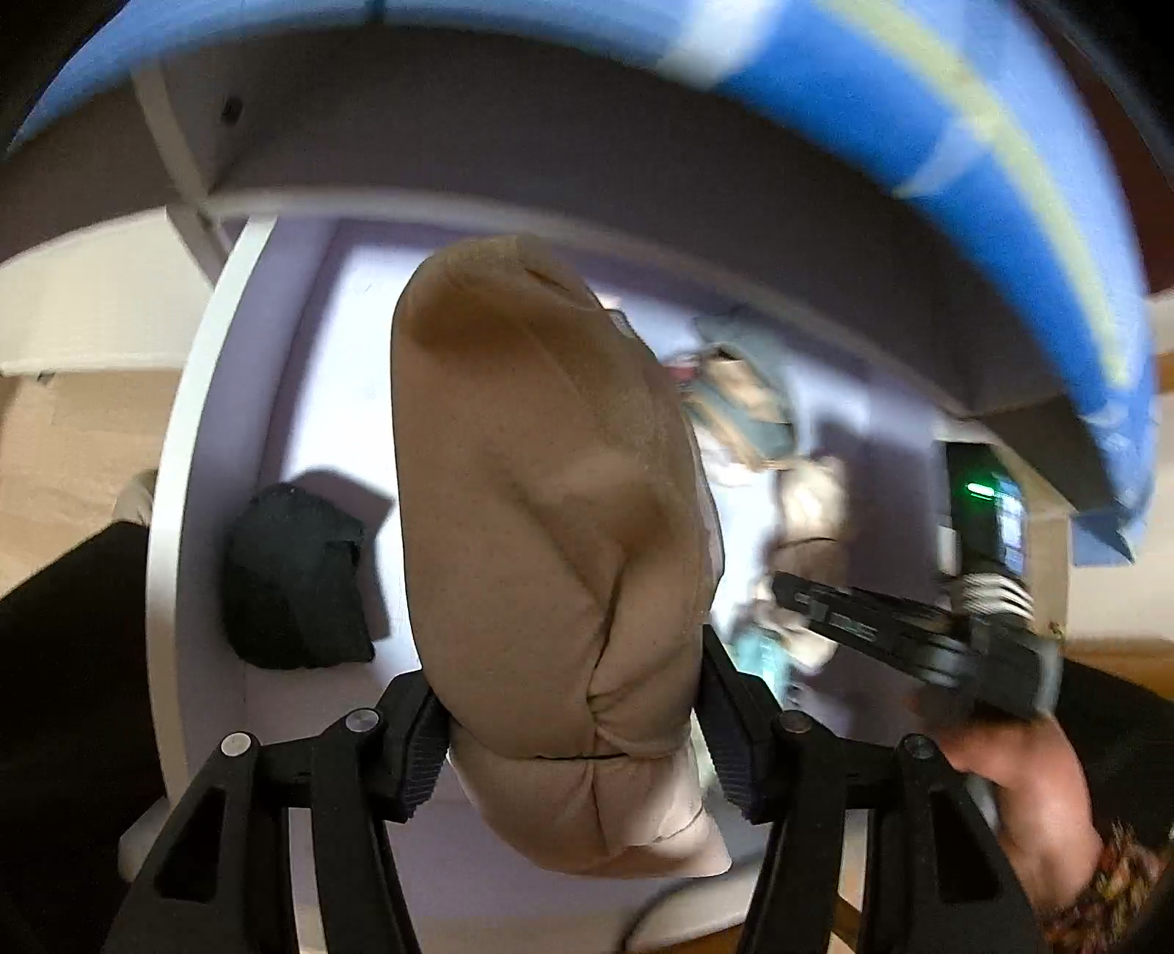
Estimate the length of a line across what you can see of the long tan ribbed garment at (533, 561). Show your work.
Actual span ≈ 6.0 cm
Endpoints: (406, 572), (708, 547)
Apparent span = √((708 − 406)² + (572 − 547)²) = 303 px
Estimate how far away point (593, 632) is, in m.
0.081
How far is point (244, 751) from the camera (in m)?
0.060
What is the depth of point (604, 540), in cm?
8.0
